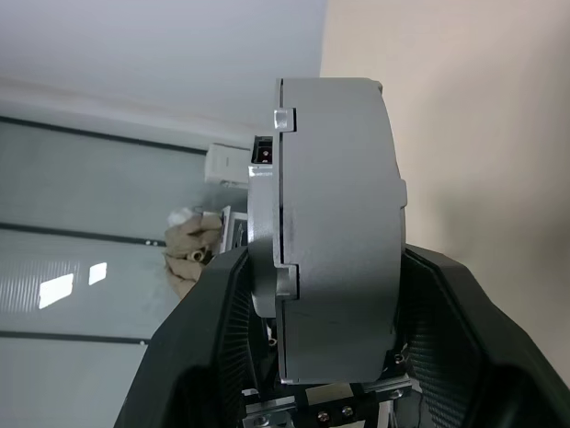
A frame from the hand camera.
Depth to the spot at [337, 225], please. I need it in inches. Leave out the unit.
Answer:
3
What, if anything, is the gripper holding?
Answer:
The gripper is holding a grey, boxy object with rounded edges between its black fingers.
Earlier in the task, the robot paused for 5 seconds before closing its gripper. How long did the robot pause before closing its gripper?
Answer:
5 seconds
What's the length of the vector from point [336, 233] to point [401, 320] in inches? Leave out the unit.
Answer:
1
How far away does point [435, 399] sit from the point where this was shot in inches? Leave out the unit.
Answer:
3
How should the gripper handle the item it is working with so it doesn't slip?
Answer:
Grip it firmly and evenly from both sides
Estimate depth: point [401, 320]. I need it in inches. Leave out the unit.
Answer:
3
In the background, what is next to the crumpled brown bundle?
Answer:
A white box-like object
